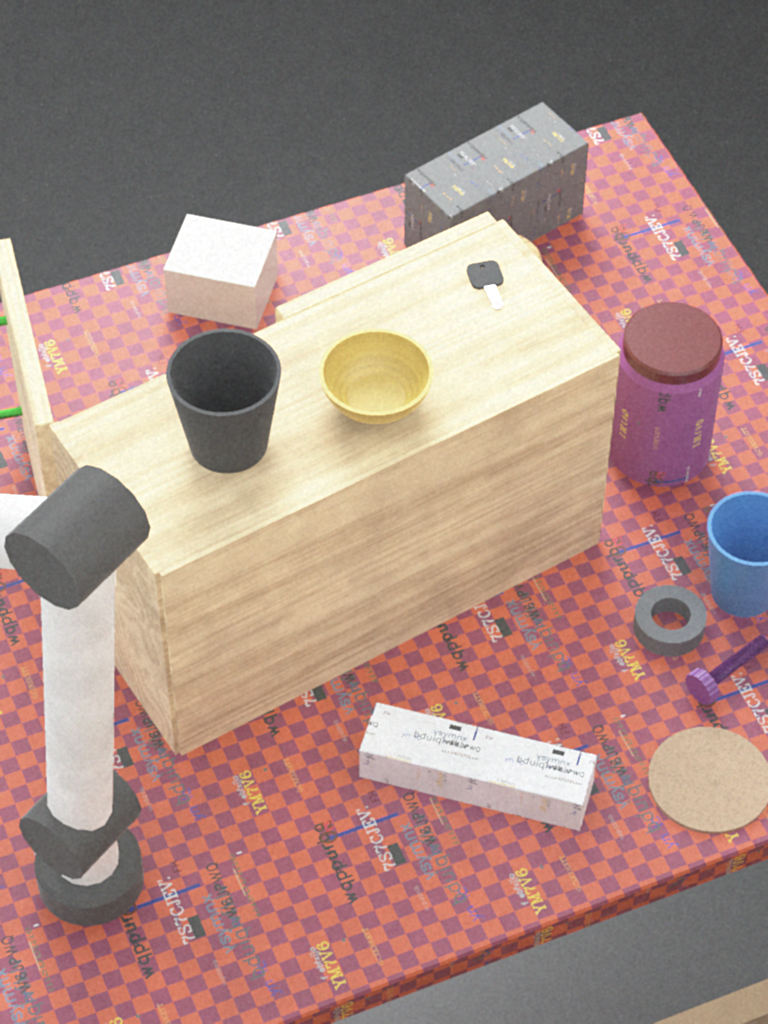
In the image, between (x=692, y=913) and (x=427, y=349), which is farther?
(x=692, y=913)

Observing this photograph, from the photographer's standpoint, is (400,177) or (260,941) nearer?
(260,941)

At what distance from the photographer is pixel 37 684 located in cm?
207.6

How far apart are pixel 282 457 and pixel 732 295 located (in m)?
0.590

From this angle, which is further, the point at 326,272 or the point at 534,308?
the point at 326,272

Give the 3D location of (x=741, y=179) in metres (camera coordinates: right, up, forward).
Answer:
(0.509, 0.473, 3.718)

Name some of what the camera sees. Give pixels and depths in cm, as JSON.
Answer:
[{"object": "jar", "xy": [666, 393], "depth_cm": 209.9}, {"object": "cup", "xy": [223, 387], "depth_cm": 192.1}]

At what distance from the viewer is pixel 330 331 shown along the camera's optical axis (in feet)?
6.539

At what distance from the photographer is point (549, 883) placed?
77.36 inches

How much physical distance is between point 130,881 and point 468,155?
2.470ft

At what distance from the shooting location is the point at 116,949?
193.0 centimetres

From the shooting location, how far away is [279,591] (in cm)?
194.8

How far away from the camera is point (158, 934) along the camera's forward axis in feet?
6.357

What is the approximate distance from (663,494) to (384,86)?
176.6 centimetres

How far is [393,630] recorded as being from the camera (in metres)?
2.079

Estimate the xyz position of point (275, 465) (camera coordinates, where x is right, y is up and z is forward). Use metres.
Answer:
(-0.079, 0.034, 1.912)

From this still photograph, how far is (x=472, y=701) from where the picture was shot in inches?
81.34

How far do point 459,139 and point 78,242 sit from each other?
22.55 inches
